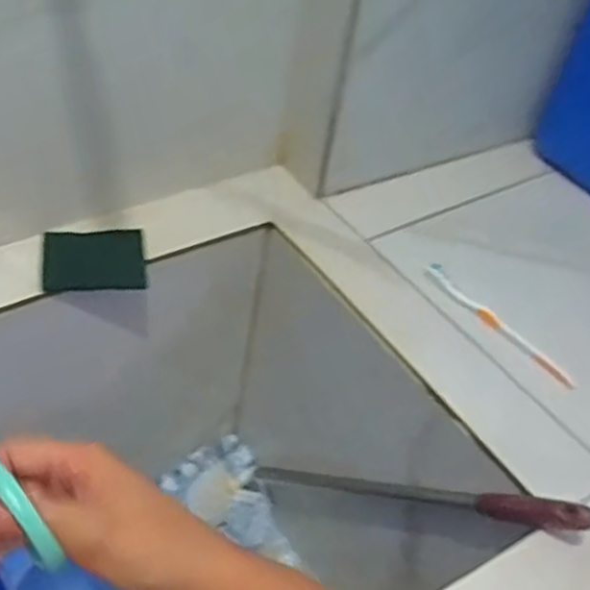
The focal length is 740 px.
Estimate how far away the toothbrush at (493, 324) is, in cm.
70.1
